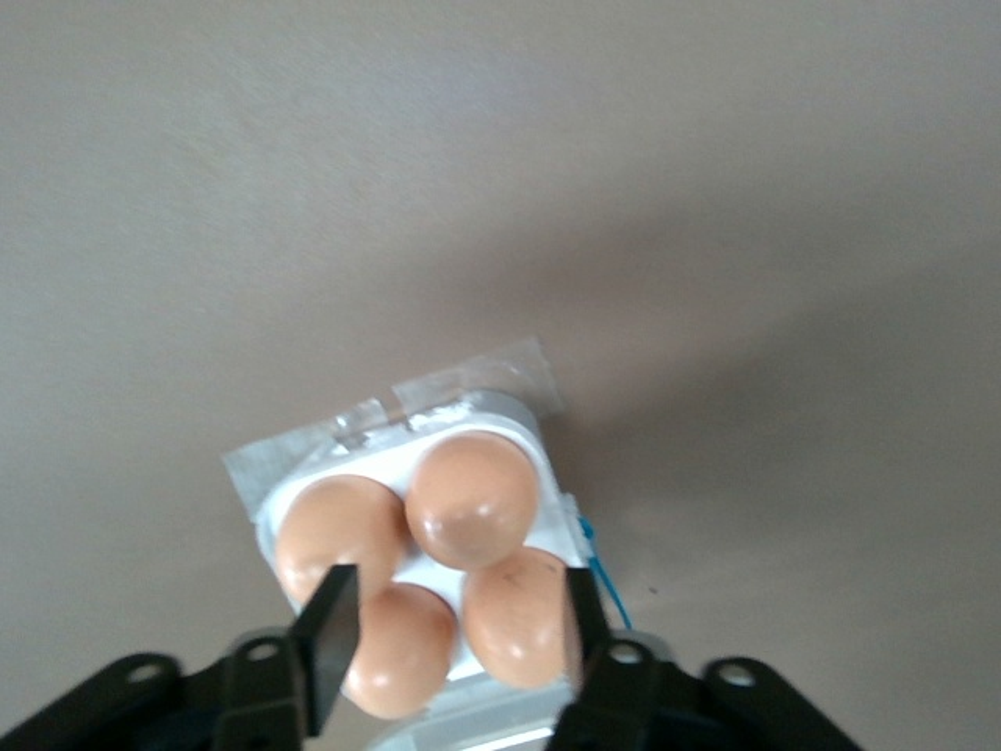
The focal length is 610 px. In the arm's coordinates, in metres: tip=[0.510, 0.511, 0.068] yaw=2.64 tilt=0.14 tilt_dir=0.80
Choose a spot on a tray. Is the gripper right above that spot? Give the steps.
Tray: at (510, 421)
Going straight down, the gripper lands at: (471, 554)
Error right in the image ≈ 0.011 m
Error up in the image ≈ 0.036 m
Image right, in the arm's axes = (cos(yaw), sin(yaw)) = (cos(2.64), sin(2.64)) = (-0.877, 0.481)
Image up, in the arm's axes = (-sin(yaw), cos(yaw)) = (-0.481, -0.877)
Move = error right * image right + error up * image up = 0.011 * (-0.877, 0.481) + 0.036 * (-0.481, -0.877) = (-0.027, -0.026) m
Goal = tip + move = (0.510, 0.511) + (-0.027, -0.026) = (0.483, 0.485) m
Length of the move = sqrt((-0.027)^2 + (-0.026)^2) = 0.037 m
Lined up (within 0.02 m)? 0.037 >= 0.02, so no
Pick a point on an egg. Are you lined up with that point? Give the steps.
Egg: at (474, 496)
Going straight down, the gripper lands at: (471, 554)
Error right in the image ≈ 0.000 m
Error up in the image ≈ 0.018 m
Image right, in the arm's axes = (cos(yaw), sin(yaw)) = (cos(2.64), sin(2.64)) = (-0.877, 0.481)
Image up, in the arm's axes = (-sin(yaw), cos(yaw)) = (-0.481, -0.877)
Move = error right * image right + error up * image up = 0.000 * (-0.877, 0.481) + 0.018 * (-0.481, -0.877) = (-0.009, -0.016) m
Goal = tip + move = (0.510, 0.511) + (-0.009, -0.016) = (0.501, 0.495) m
Length of the move = sqrt((-0.009)^2 + (-0.016)^2) = 0.018 m
Lined up (within 0.02 m)? 0.018 < 0.02, so yes
